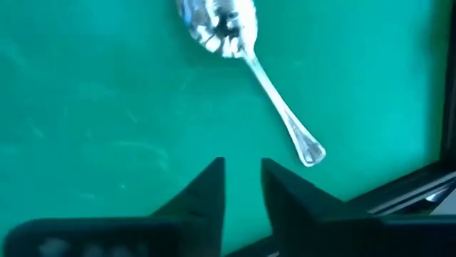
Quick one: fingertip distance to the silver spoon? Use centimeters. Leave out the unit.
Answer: 8.8
